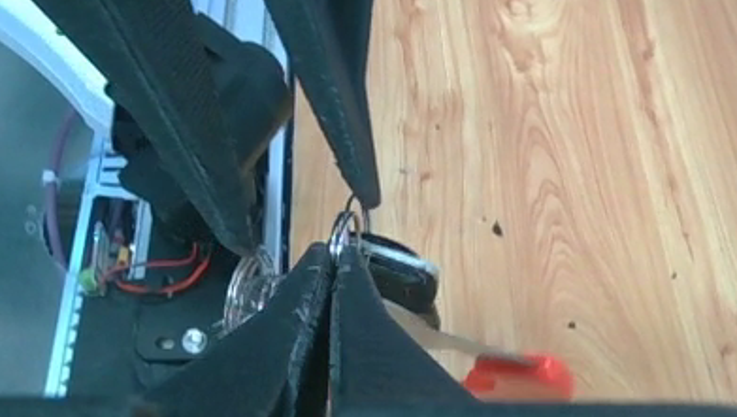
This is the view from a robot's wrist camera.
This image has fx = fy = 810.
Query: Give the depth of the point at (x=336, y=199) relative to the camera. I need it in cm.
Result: 52.6
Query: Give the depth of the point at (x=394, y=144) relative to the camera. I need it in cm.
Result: 54.7
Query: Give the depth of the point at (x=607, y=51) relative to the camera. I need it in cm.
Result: 58.9
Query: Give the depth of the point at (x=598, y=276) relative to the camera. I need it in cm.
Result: 49.9
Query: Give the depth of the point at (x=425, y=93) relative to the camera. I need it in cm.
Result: 56.7
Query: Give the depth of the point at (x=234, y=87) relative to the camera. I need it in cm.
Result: 39.2
